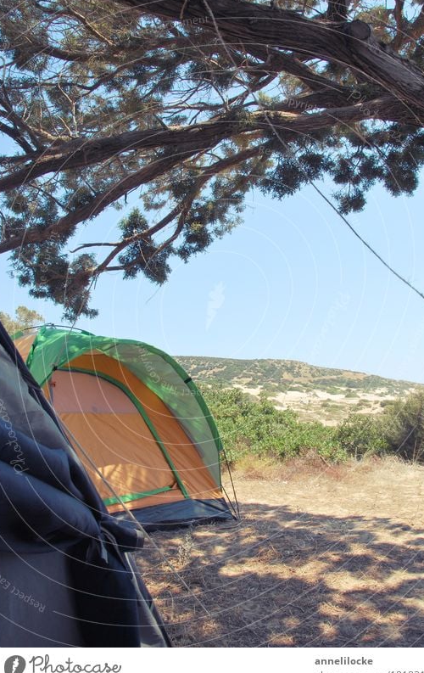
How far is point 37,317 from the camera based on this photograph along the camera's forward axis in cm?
1504

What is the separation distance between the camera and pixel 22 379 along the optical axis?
2.11m

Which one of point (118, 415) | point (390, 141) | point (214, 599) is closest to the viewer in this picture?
point (214, 599)

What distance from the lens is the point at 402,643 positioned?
284cm

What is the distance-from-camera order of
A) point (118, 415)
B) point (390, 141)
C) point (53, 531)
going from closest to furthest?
1. point (53, 531)
2. point (390, 141)
3. point (118, 415)

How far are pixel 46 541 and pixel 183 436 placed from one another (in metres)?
4.17

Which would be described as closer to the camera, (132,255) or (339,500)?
(132,255)

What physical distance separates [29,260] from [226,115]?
1978 mm

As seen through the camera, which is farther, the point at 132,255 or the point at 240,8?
the point at 132,255

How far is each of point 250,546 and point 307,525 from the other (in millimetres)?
875

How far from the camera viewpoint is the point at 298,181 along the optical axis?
4.32 m

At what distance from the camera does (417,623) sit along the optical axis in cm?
307

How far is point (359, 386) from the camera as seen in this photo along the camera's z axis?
20.8 ft

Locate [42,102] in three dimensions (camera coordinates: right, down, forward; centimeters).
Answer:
(-147, -204, 468)

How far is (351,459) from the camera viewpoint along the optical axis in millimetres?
8565

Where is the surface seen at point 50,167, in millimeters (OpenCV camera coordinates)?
(-1138, -1189, 3788)

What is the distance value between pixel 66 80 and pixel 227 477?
5.64 metres

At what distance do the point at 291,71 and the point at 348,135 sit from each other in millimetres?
1384

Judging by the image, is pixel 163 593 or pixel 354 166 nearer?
pixel 163 593

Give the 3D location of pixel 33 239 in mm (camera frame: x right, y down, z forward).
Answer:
(-1362, -738, 4110)

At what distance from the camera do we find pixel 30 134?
405 cm

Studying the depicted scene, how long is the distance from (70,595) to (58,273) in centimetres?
296

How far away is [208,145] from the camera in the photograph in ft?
12.5
